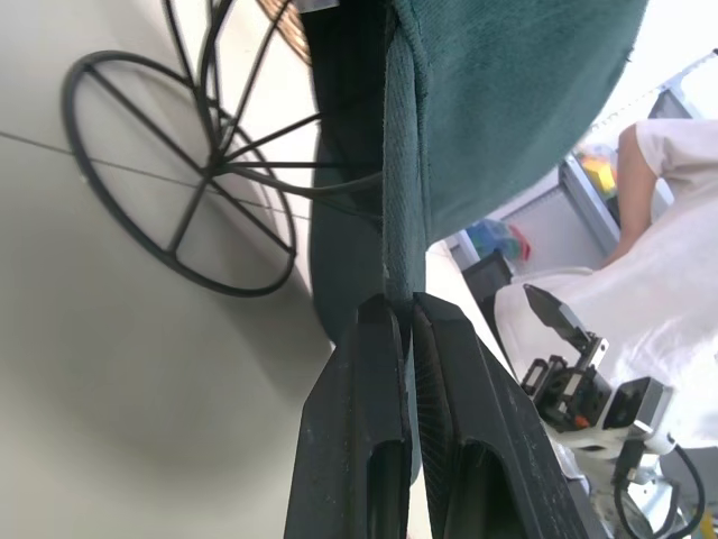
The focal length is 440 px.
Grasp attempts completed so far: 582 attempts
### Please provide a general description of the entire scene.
A dark gripper is closed on the edge of a teal fabric item, next to a black wire frame with a round base. A second robotic gripper is visible on the right, and a person in a white top stands beyond it. Storage containers with colourful contents appear in the background.

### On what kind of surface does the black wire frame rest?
It rests on a smooth, pale surface with a thin dark line running across it.

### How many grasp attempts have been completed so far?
582 attempts

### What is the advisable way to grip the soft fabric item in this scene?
Gently, by its edge

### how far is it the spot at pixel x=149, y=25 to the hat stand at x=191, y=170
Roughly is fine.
About 91 millimeters, straight-line.

